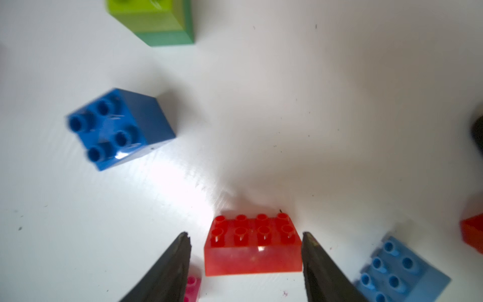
A curtain drawn sideways across the camera's view hides the red lego brick at pixel 255,246 sooner than the green brick at pixel 146,16. Was it drawn from the right or left?
right
Which way would a fan aimed from the green brick at pixel 146,16 at the red lego brick at pixel 255,246 push the air, left or right as seen by the camera?
right
If you rotated this photo by 180 degrees, would the red lego brick at pixel 255,246 be the lower of the two, compared with the green brick at pixel 146,16?
no
